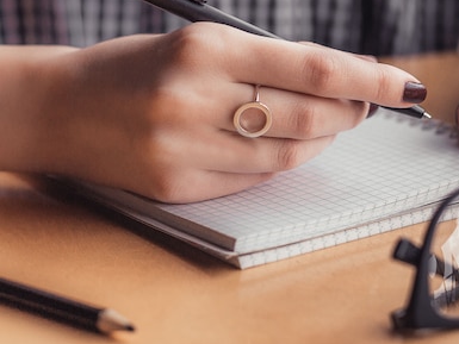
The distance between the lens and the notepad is 20.6 inches.
